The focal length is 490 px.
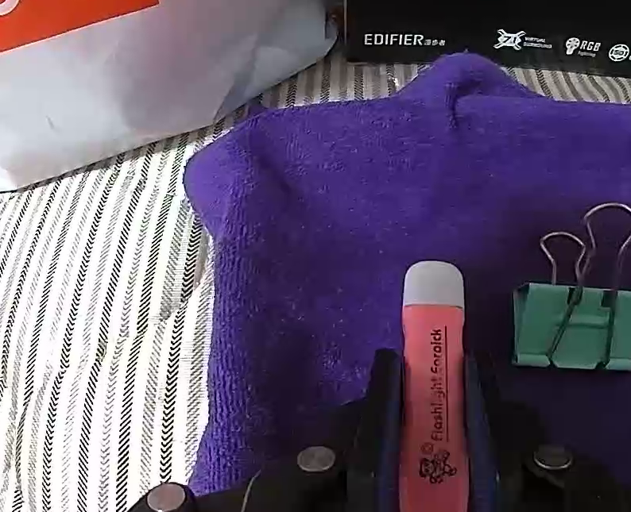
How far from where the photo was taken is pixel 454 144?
0.157m

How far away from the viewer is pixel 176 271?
179 millimetres

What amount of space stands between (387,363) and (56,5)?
0.138 metres

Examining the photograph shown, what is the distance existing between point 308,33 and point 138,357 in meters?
0.157

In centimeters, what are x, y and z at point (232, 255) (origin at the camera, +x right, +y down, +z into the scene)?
(-2.4, 0.0, 13.6)

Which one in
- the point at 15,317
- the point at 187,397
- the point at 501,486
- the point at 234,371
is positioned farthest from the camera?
the point at 15,317

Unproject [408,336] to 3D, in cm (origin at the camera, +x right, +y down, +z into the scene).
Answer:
(2.3, 2.0, 11.8)

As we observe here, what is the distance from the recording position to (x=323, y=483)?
0.241ft

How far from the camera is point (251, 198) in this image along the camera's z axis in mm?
146

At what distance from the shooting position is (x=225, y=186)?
151 mm

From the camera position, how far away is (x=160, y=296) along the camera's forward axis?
0.174 metres

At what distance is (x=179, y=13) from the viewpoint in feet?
0.473

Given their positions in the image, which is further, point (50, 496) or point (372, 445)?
point (50, 496)

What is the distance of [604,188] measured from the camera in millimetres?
166

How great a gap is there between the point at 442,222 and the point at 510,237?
2.6cm

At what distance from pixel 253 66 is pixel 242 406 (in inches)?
5.66

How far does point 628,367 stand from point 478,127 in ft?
0.314

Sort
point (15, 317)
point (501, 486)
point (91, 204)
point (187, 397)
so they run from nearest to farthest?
point (501, 486)
point (187, 397)
point (15, 317)
point (91, 204)

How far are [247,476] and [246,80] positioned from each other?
159 millimetres

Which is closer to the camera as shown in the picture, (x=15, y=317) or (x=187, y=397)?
(x=187, y=397)

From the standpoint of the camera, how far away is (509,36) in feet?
0.680

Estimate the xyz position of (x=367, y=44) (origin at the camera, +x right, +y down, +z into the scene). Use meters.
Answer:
(0.022, -0.102, 0.220)

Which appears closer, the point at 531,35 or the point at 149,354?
the point at 149,354
